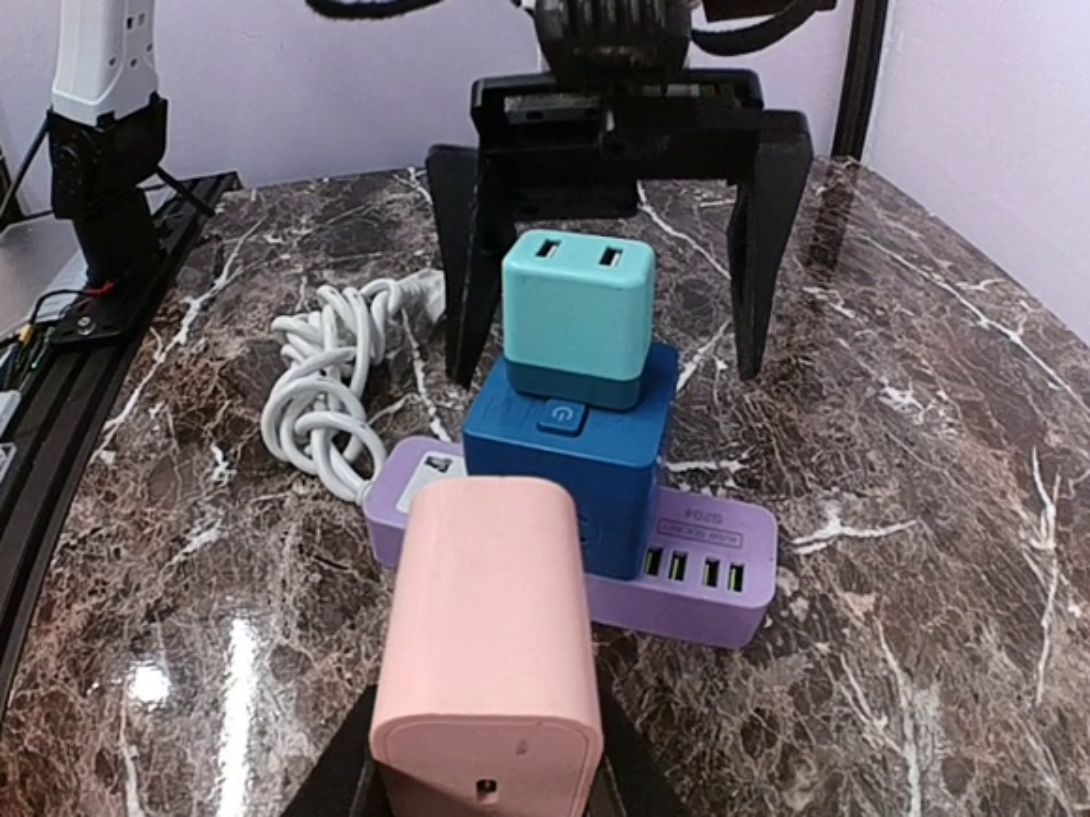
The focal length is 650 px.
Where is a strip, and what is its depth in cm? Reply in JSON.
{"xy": [715, 568], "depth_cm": 21.4}
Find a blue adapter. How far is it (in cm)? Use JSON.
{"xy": [570, 453], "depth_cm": 17.8}
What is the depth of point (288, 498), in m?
0.287
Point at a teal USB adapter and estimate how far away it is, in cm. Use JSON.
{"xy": [579, 312], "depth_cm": 17.0}
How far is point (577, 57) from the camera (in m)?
0.157
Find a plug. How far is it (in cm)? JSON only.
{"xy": [485, 650], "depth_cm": 7.1}
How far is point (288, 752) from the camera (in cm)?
19.4
